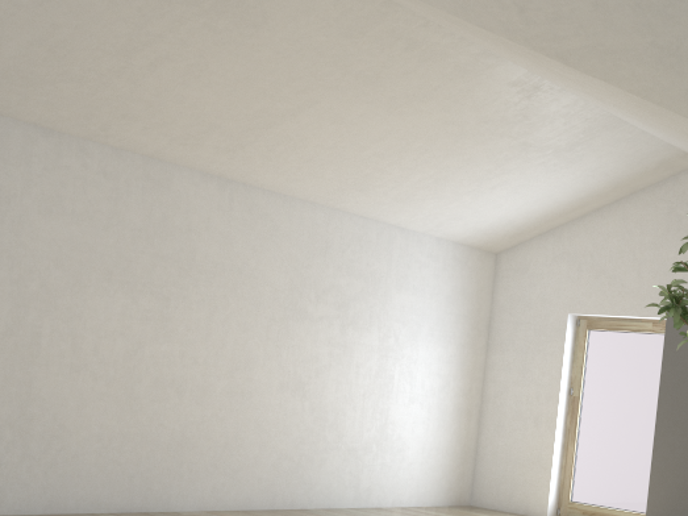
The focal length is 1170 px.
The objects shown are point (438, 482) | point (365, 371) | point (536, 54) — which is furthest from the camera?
point (438, 482)

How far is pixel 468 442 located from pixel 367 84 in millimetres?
5008

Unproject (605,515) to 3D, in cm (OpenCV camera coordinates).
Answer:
(267, 261, 1158)

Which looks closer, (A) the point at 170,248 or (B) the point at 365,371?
(A) the point at 170,248

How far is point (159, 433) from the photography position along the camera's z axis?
30.7 ft

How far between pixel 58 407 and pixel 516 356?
5420 mm

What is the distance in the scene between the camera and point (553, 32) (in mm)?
6695

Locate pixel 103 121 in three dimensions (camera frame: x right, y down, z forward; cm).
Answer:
(-171, -96, 870)

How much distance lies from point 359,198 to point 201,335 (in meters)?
2.04

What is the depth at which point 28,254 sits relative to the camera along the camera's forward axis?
853 cm

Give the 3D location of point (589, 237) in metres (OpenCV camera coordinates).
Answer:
(2.54, -0.21, 12.03)

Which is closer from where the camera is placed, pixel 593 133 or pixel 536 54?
pixel 536 54

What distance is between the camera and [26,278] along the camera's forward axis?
8.51 meters

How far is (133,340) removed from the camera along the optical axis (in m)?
9.19

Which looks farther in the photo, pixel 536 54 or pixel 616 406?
pixel 616 406

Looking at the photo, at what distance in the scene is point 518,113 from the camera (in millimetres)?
9668

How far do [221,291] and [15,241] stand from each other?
1943mm

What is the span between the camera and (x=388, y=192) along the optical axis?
35.2ft

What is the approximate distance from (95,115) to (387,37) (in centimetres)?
214

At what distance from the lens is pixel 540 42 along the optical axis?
683 cm

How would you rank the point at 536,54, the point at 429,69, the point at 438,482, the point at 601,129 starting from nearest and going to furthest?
the point at 536,54, the point at 429,69, the point at 601,129, the point at 438,482

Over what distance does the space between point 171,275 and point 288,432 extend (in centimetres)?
191

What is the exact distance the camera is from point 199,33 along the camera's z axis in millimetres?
7834
